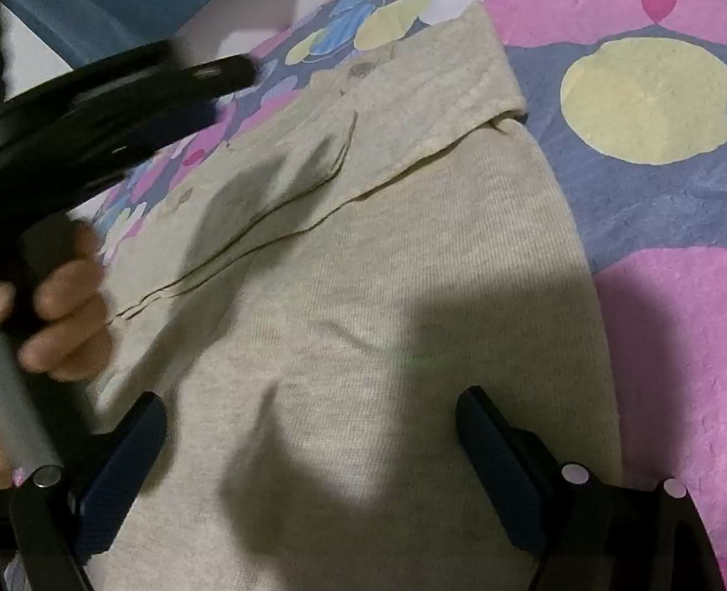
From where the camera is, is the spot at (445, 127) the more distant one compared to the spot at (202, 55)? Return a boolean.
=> False
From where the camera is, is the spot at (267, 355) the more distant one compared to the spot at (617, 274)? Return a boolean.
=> True
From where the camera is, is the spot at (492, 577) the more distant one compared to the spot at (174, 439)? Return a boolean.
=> False
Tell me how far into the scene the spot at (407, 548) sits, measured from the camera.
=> 94 mm
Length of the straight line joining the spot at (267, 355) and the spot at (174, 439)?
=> 72 mm
